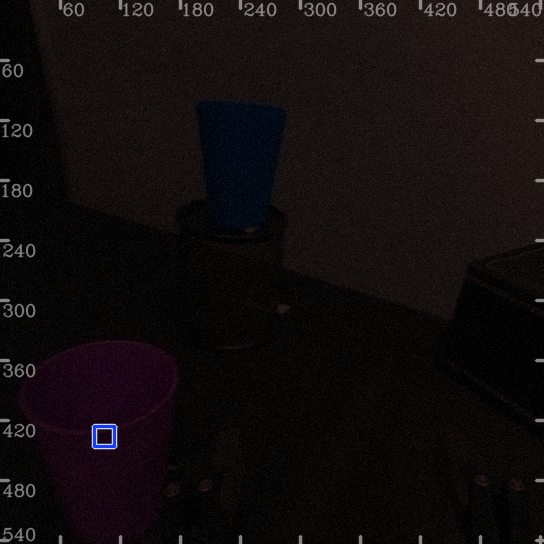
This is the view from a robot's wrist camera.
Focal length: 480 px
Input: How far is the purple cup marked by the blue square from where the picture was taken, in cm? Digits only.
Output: 17.5
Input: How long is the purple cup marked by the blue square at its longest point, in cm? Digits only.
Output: 9.3
